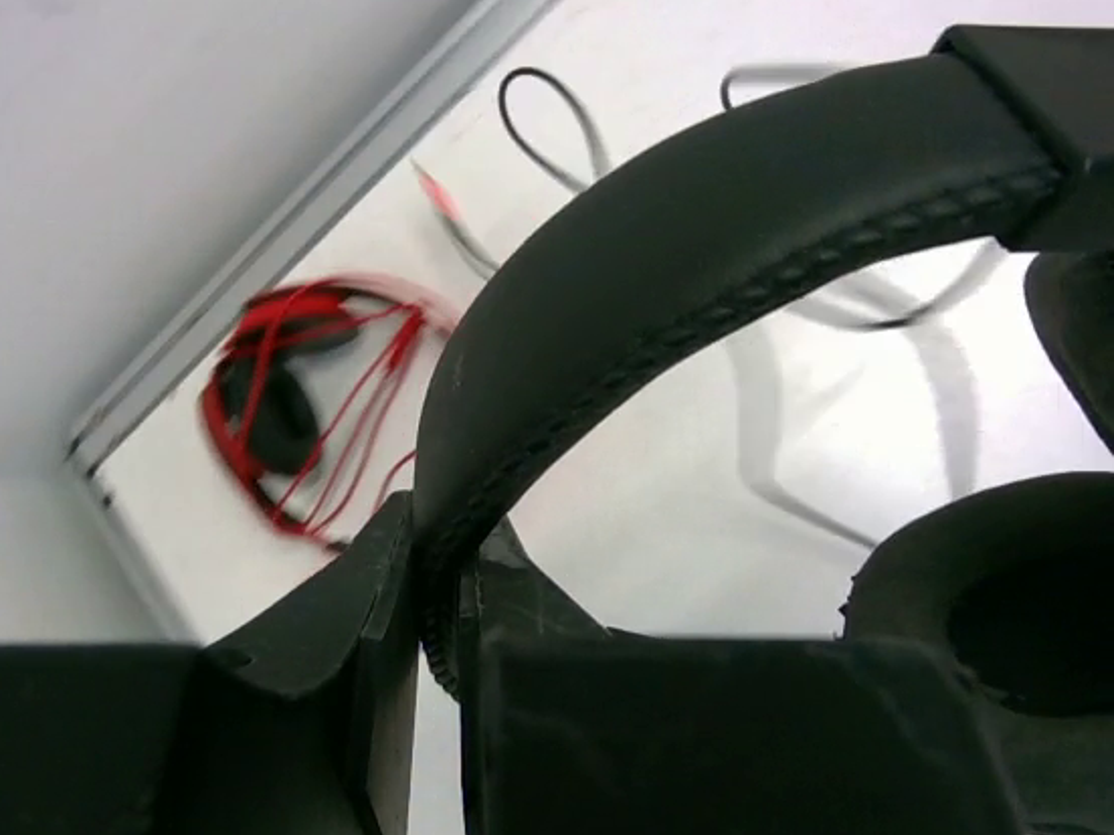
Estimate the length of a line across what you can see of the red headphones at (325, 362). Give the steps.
Physical size ~ 16.2 cm
Opposite edges: (255, 504), (368, 278)
Size in the image = sqrt((368 - 255)**2 + (504 - 278)**2) = 253 px
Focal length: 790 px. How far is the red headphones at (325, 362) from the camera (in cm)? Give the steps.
Depth = focal length * physical size / size in the image = 790 * 16.2 / 253 = 50.6 cm
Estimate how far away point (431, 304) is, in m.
0.54
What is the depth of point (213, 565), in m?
0.58
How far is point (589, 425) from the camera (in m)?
0.09
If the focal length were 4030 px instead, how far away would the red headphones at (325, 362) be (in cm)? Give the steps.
Depth = focal length * physical size / size in the image = 4030 * 16.2 / 253 = 258.0 cm
